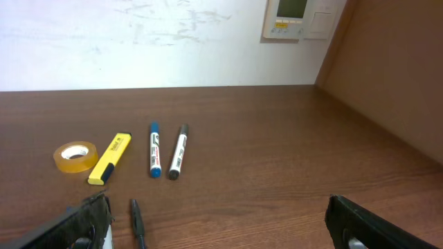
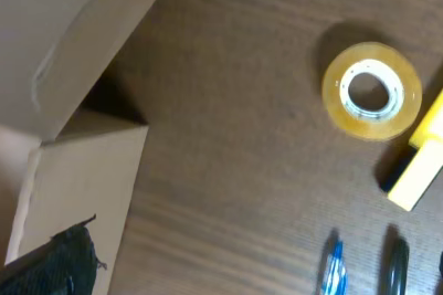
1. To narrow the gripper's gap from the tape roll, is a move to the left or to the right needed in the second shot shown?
right
